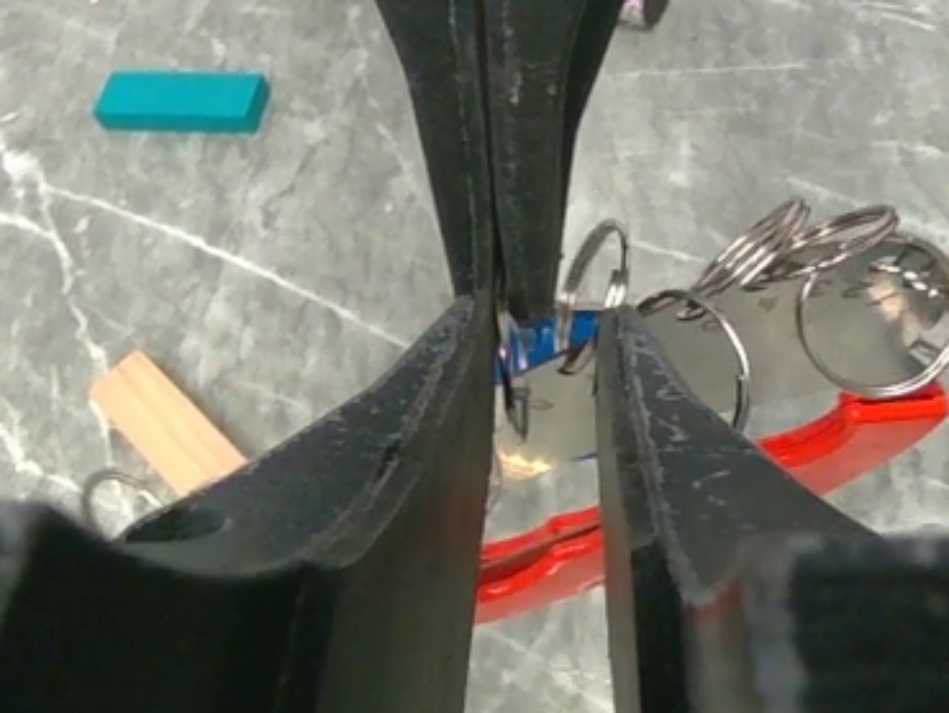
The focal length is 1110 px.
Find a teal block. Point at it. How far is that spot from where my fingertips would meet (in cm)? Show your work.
Where the fingertips would meet: at (546, 324), depth ≈ 14.9 cm
Teal block: at (152, 98), depth ≈ 49.8 cm
Forward = object depth - fingertip depth = 49.8 - 14.9 = 34.9 cm
Right of the fingertips ≈ -19.2 cm
Down from the fingertips ≈ -6.0 cm
Straight-line distance = √(forward² + right² + down²) = √(34.9² + (-19.2)² + (-6.0)²) = 40.3 cm
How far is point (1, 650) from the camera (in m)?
0.03
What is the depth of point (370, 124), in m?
0.49
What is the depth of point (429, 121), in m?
0.14
